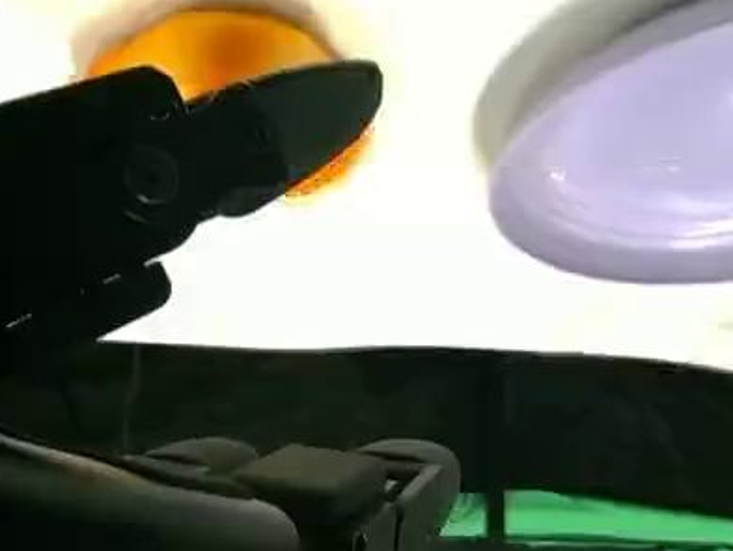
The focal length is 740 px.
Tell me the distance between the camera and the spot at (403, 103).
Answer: 27.9 centimeters.
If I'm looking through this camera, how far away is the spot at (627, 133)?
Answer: 29.3 centimeters.
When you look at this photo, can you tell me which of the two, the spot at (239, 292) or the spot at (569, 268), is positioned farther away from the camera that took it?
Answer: The spot at (239, 292).
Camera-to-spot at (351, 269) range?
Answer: 41.4 centimeters.
